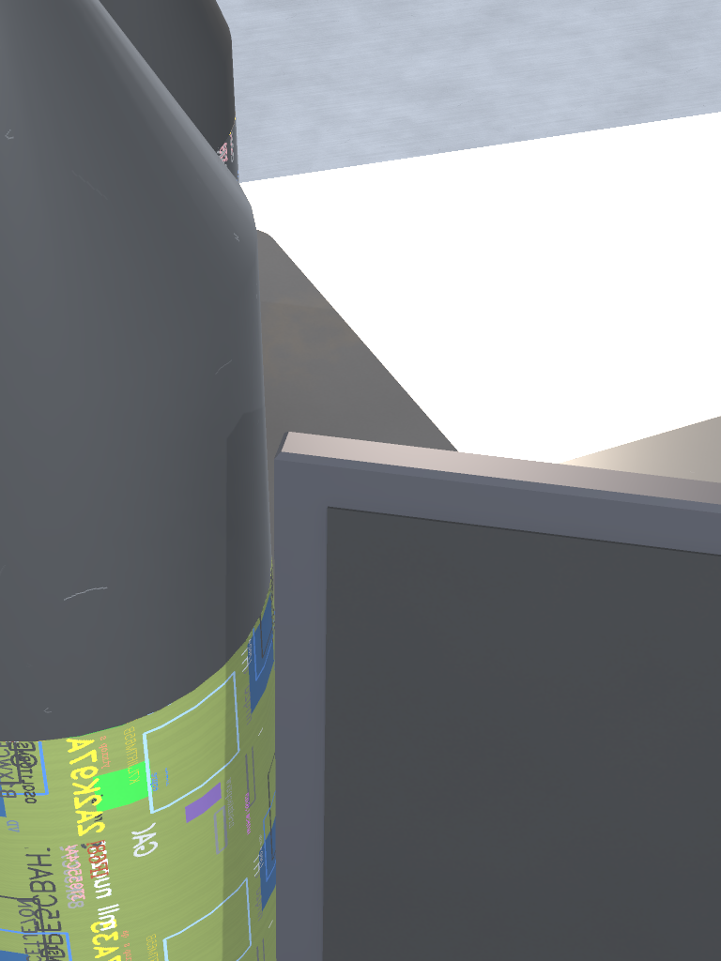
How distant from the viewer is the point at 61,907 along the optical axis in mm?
472

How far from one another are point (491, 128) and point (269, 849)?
152.1 centimetres

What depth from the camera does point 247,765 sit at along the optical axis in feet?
1.574

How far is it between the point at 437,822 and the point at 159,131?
0.131 m

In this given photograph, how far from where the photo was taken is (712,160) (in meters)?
0.844

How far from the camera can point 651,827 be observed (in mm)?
428

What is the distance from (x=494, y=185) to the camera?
2.737 ft

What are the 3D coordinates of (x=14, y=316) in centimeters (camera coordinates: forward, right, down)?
(38.6, -5.4, -2.6)

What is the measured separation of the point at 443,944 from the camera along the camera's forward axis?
0.454 meters

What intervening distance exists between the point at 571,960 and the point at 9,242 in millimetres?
169

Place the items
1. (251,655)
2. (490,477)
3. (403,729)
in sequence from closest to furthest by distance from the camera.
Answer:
(490,477)
(403,729)
(251,655)

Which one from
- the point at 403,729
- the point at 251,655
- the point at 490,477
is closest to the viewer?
the point at 490,477

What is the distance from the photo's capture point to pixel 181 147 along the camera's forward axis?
0.405 m

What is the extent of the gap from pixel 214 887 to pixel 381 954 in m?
0.046

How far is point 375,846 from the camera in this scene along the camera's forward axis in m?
0.443

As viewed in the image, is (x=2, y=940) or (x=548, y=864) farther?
(x=2, y=940)

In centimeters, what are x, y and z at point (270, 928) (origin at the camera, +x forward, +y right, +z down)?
(52.3, -1.9, 9.5)

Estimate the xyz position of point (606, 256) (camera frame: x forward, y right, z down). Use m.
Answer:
(0.804, 0.080, -0.073)

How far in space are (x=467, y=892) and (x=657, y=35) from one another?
5.621 ft

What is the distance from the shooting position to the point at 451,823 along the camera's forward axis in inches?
17.19

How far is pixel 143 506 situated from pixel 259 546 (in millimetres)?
46

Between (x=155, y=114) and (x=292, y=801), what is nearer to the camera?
(x=155, y=114)

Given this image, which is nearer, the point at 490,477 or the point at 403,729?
the point at 490,477
